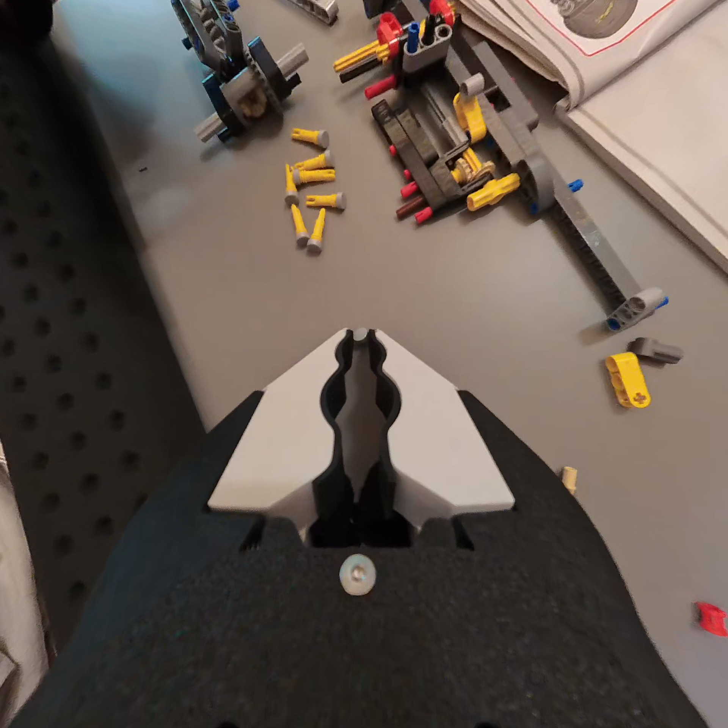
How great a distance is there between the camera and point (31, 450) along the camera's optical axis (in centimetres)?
15.3

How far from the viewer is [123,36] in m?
0.201

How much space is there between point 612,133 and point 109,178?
279 mm

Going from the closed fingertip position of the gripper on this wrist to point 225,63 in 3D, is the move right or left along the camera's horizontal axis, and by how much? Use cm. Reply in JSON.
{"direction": "left", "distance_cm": 7.2}

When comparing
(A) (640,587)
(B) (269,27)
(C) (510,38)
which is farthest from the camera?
(B) (269,27)

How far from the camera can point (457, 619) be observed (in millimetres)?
45

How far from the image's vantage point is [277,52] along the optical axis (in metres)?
0.182

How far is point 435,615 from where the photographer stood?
0.045 m

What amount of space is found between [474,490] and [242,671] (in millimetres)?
50

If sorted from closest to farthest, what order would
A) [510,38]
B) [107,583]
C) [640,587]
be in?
[107,583]
[640,587]
[510,38]

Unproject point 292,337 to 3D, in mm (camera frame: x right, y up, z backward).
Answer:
(-38, 14, -161)

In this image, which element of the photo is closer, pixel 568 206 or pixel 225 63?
pixel 568 206

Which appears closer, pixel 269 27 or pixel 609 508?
pixel 609 508

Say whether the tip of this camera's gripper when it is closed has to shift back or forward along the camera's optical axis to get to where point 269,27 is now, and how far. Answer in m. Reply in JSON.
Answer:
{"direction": "forward", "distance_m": 0.032}

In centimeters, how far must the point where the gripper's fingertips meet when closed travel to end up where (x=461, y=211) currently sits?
8.0

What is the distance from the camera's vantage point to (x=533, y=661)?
4.1 centimetres

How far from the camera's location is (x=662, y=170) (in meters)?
0.138

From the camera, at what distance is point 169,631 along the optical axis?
1.72 inches

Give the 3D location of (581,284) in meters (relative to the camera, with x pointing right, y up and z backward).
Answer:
(0.101, 0.037, -0.142)

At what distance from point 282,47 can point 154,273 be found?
15.4cm

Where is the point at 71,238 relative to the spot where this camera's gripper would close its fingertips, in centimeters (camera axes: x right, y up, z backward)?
(-15.6, 5.2, -1.2)

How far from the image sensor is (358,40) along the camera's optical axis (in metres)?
0.174

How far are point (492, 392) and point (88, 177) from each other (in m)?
0.253

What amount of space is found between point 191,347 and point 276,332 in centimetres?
5.0

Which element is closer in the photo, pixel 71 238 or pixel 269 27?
pixel 71 238

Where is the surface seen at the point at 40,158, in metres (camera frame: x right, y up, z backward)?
(-0.183, 0.117, -0.173)

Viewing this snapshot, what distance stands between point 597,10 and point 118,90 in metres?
0.273
